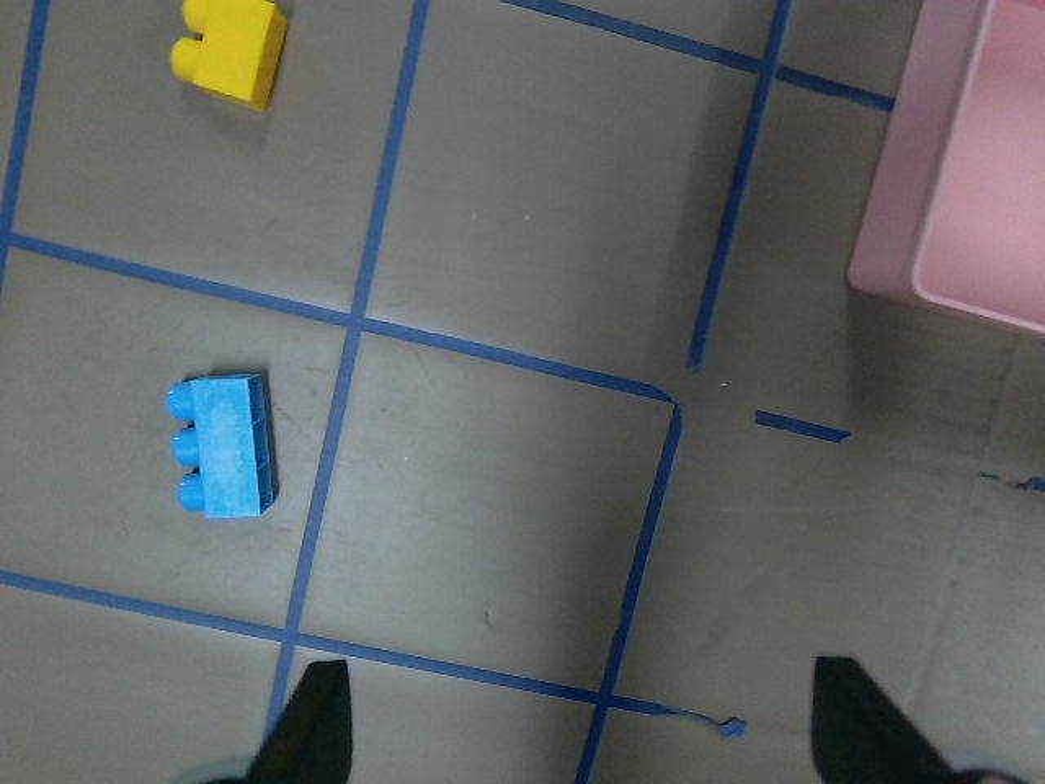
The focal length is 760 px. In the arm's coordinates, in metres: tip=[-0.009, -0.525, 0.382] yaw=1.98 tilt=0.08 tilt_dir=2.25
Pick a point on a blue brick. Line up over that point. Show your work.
Blue brick: at (222, 445)
Going straight down, the gripper lands at: (508, 426)
Error right in the picture ≈ -0.192 m
Error up in the picture ≈ -0.002 m
Picture right, in the arm's axes = (cos(yaw), sin(yaw)) = (cos(1.98), sin(1.98)) = (-0.398, 0.917)
Picture up, in the arm's axes = (-sin(yaw), cos(yaw)) = (-0.917, -0.398)
Move = error right × picture right + error up × picture up = -0.192 × (-0.398, 0.917) + (-0.002) × (-0.917, -0.398) = (0.078, -0.175) m
Target = tip + move = (-0.009, -0.525) + (0.078, -0.175) = (0.069, -0.700) m
Distance to move = √(0.078² + (-0.175)²) = 0.192 m
Lined up before the move (within 0.02 m)? 0.192 ≥ 0.02, so no
